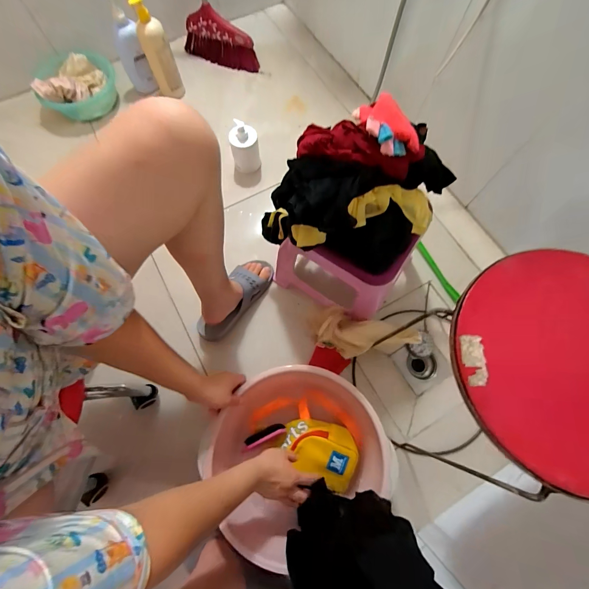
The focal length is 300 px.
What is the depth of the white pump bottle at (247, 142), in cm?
91.8
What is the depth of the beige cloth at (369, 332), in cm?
68.9
